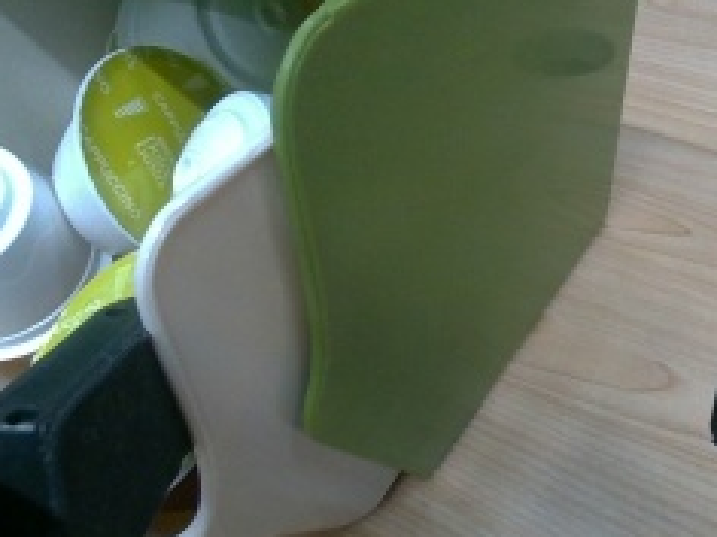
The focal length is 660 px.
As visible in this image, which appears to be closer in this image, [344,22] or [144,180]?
[344,22]

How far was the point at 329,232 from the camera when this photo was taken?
0.093 metres

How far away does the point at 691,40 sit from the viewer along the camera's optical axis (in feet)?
1.030

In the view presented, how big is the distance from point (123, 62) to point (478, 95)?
0.290 feet

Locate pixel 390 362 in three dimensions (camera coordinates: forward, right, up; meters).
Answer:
(0.131, 0.006, -0.019)

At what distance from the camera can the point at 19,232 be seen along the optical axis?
0.503 ft

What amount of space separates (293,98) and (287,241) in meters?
0.020

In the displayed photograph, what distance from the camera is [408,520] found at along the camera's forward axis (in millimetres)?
167

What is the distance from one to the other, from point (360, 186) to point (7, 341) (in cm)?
11.2

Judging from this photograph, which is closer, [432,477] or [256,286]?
[256,286]

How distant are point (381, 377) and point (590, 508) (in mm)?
74

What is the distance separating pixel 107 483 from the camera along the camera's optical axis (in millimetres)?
70

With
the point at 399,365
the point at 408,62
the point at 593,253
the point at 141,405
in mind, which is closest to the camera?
the point at 141,405

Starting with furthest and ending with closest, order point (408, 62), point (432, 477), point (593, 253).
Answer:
point (593, 253), point (432, 477), point (408, 62)

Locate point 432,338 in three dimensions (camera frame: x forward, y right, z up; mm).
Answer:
(143, 16, -15)

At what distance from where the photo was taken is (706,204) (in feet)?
0.761

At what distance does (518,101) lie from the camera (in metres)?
0.138

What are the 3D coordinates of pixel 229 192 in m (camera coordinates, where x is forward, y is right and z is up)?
(0.078, -0.015, 0.009)

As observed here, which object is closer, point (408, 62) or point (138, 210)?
point (408, 62)

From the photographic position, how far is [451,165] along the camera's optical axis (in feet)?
0.405

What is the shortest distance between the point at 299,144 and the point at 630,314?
0.499ft

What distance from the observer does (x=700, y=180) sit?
24.2 cm

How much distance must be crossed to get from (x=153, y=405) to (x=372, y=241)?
0.045 metres
